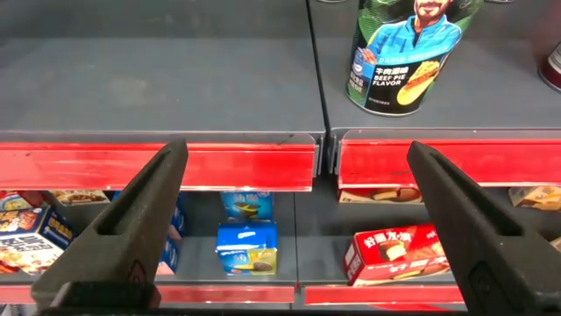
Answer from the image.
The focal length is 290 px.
Determine whether the spot at pixel (498, 110) is positioned farther from the camera than the spot at pixel (365, 238). Yes or no?
=> no
Let me know whether the spot at pixel (520, 61) is farther from the camera than 10 cm. Yes or no?
=> yes
Depth reading at the spot at pixel (125, 63) in centimeters?
=> 27.8 cm
In three-dimensional space, how far apart are the spot at pixel (356, 142) and the spot at pixel (147, 193) in centimeters?
=> 17.0 cm
how far is the spot at pixel (365, 238) from the spot at pixel (498, 110) in real life
Give it in centimeters.
=> 30.6 cm
Does the spot at pixel (337, 258) appear deeper in the image than the spot at pixel (356, 142)? Yes or no?
=> yes
how far away is the spot at pixel (147, 193) from the camera in this shot
Give it in centimeters.
=> 8.8 cm
Any idea how far the spot at pixel (337, 258) is from the spot at pixel (125, 63) in centimeters?
=> 48.6 cm
